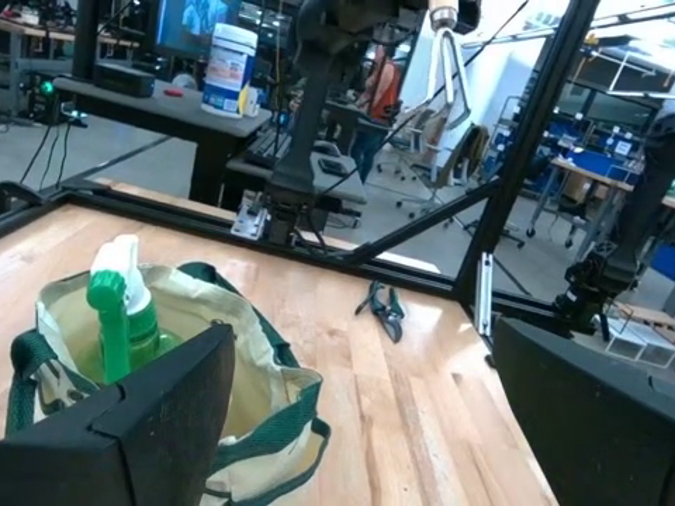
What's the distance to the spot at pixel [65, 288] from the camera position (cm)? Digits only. 29.0
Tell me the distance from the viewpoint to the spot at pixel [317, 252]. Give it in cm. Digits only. 83.3
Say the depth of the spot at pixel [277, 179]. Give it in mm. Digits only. 767
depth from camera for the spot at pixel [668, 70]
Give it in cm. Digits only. 472.3
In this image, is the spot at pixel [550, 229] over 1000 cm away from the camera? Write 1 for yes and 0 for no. 0
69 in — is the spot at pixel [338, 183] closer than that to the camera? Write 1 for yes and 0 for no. 1
